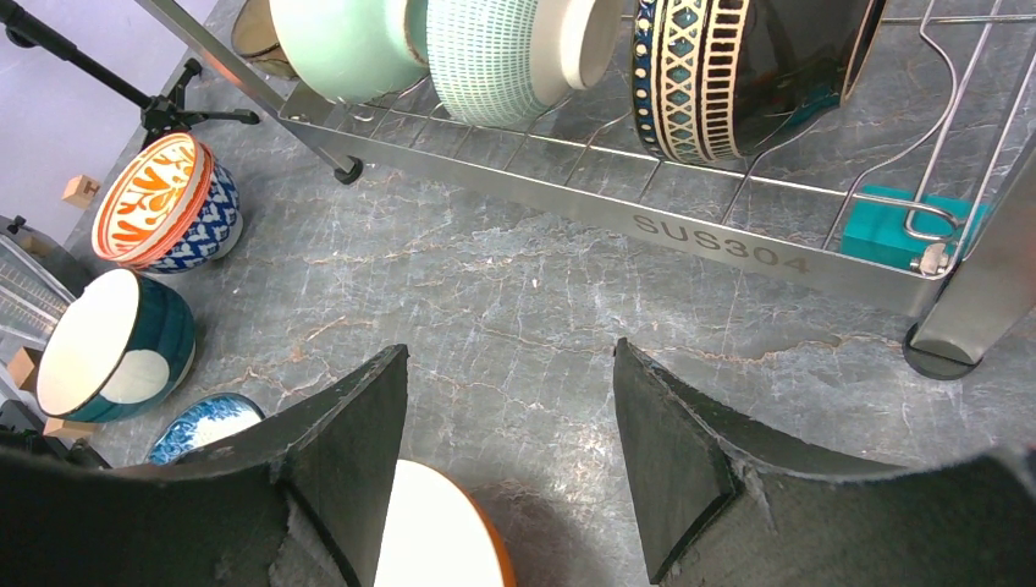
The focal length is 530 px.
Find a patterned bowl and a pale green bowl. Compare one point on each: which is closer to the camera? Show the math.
Patterned bowl: pixel (116, 360), depth ~ 34.5 cm
Pale green bowl: pixel (354, 45), depth ~ 28.6 cm
Comparison: 28.6 < 34.5
Closer to the camera: pale green bowl
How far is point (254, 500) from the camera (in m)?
0.062
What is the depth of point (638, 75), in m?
0.172
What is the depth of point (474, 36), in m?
0.220
